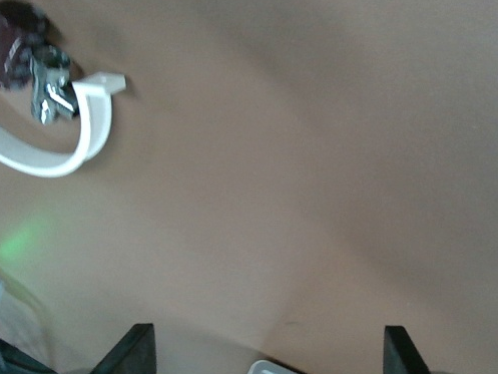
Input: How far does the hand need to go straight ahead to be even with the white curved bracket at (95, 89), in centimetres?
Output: about 10.8 centimetres
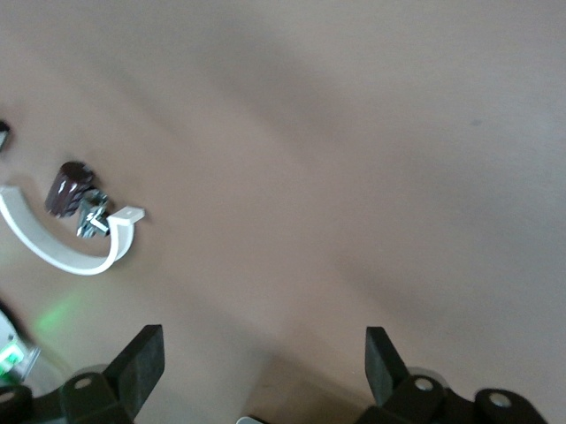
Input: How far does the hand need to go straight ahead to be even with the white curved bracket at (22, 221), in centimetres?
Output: about 23.6 centimetres
